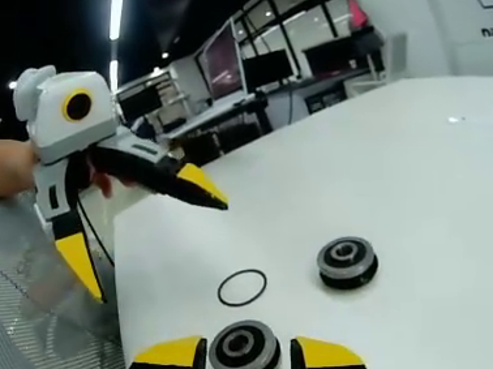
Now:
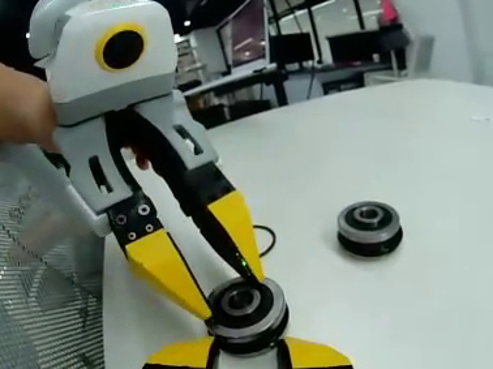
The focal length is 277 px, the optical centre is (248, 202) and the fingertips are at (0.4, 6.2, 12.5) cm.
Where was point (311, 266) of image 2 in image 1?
[299, 303]
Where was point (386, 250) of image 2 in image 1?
[365, 280]
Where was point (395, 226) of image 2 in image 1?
[370, 257]
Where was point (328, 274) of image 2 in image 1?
[314, 309]
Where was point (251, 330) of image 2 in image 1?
[249, 367]
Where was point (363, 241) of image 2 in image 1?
[342, 278]
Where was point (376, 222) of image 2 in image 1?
[352, 257]
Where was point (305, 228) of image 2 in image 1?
[292, 267]
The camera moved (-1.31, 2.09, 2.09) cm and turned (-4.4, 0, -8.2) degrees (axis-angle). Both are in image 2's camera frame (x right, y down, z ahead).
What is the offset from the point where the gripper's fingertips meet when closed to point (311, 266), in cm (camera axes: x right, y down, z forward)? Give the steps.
Match in image 1: (299, 303)
Lens distortion: small
Without the rotation = (299, 303) rotated by (4.4, 0, 8.2) degrees = (285, 286)
Shift in x = 285 - 311 = -26 px
Pixels from centre = 285 - 248 = 37 px
Depth = (focal length * move right - pixels from centre * move ahead) / shift = (277 * (-1.31) - 37 * 2.09) / (-26) = (-362.87 - 77.33) / (-26) = -440.2 / (-26) = 16.9 cm
Right of the camera: about 4.0 cm
Down from the camera: about 4.1 cm
From the fingertips = (right, down, depth) - fingertips = (4.0, 4.1, 16.9) - (0.4, 6.2, 12.5) = (3.6, -2.1, 4.4) cm
Would closing now pinch that exact spot? no
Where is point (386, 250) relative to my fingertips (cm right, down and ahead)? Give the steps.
Match in image 1: (365, 280)
Lens distortion: too large to triangulate
Depth: about 14.9 cm
Right of the camera: about 8.3 cm
Down from the camera: about 2.9 cm
From the fingertips = (right, down, depth) - fingertips = (8.3, 2.9, 14.9) - (0.4, 6.2, 12.5) = (7.9, -3.3, 2.4) cm
Would closing now pinch that exact spot? no
